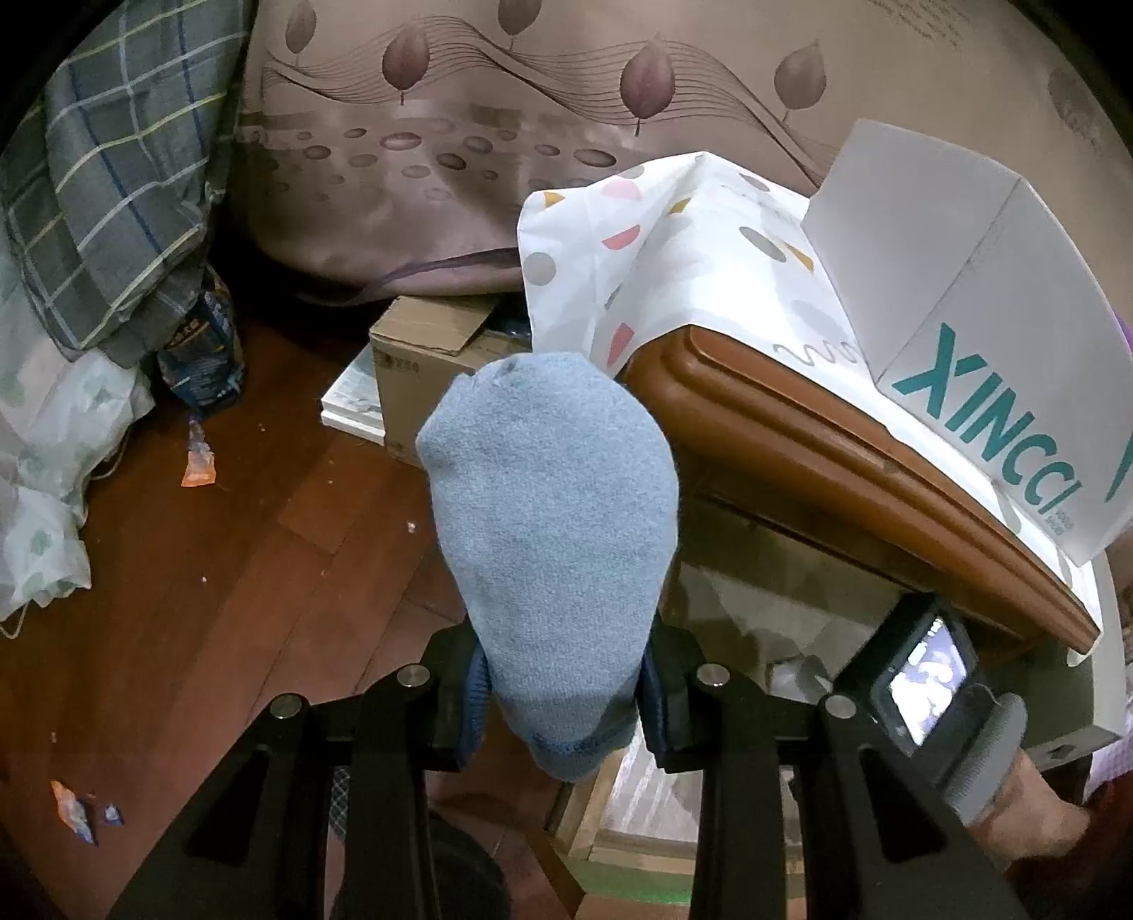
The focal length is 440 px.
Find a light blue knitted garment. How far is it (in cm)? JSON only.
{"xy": [560, 510], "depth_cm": 8.5}
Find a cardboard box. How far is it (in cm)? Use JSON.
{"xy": [433, 354], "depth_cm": 44.7}
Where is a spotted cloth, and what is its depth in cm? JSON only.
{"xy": [673, 248], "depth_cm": 18.5}
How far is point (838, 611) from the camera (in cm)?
34.2
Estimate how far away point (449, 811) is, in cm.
39.4
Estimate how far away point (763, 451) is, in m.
0.129
